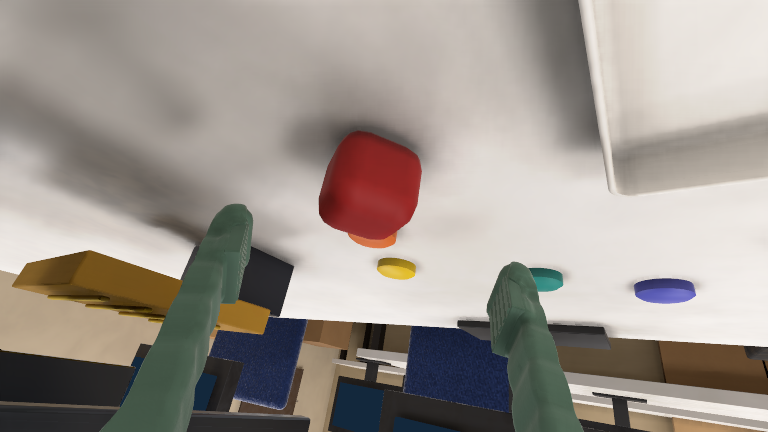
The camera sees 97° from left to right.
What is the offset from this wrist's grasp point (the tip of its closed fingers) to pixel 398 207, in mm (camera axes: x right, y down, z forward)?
(11, -27, -5)

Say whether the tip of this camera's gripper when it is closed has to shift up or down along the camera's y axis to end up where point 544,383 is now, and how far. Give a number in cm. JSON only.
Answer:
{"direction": "down", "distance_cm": 2.8}

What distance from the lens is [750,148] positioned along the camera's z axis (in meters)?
0.140

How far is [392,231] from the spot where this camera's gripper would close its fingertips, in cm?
2.0

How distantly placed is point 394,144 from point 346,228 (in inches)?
2.09

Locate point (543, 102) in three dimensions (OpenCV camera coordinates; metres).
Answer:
(0.072, -0.051, 0.152)

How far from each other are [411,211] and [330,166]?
2.00 inches

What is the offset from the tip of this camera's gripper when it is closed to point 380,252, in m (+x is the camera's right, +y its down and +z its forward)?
(0.000, 0.016, 0.186)

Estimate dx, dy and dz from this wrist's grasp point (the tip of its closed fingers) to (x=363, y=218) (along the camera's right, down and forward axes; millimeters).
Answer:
(-6, -22, -1)

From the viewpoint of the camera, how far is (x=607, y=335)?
531 mm

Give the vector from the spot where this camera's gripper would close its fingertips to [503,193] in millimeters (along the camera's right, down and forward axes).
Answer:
(83, -38, 48)

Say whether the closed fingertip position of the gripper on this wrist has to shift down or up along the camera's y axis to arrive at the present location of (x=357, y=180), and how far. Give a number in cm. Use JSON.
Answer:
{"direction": "up", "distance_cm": 4.0}

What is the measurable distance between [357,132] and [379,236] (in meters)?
0.059

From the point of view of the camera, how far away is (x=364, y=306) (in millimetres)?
638

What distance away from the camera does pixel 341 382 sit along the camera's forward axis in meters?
2.372

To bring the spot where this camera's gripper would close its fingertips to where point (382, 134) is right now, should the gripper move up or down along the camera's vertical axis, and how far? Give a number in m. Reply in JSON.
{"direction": "up", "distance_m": 0.069}

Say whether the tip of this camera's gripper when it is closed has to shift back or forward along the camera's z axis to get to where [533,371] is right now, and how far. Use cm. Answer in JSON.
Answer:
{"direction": "back", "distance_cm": 6.6}

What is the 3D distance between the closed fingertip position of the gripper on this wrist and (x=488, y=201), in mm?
102

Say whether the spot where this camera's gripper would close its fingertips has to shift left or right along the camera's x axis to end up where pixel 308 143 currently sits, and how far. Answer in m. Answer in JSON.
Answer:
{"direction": "left", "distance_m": 0.042}

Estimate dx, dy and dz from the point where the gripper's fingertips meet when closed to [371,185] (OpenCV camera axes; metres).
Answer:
(-0.002, -0.038, -0.009)
